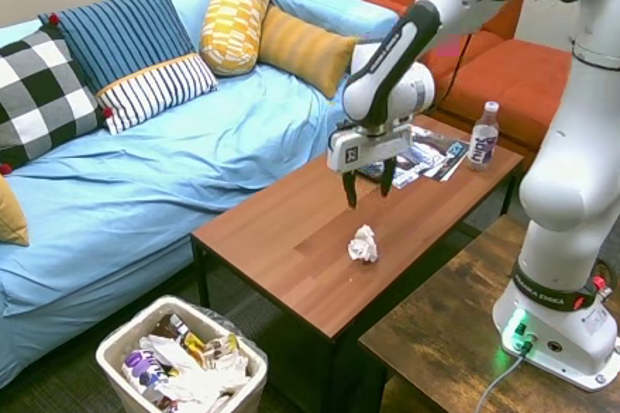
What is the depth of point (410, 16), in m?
0.845
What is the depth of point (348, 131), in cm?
110.8
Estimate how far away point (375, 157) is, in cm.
115.3
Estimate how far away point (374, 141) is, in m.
1.139
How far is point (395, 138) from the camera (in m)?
1.167
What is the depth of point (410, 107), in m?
0.992
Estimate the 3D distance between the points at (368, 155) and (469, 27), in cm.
37.1
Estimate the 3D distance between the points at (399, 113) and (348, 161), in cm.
17.6
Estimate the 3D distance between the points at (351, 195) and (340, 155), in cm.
11.4
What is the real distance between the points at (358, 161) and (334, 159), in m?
0.057
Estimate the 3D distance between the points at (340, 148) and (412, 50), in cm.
29.2
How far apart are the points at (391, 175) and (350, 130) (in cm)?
16.6
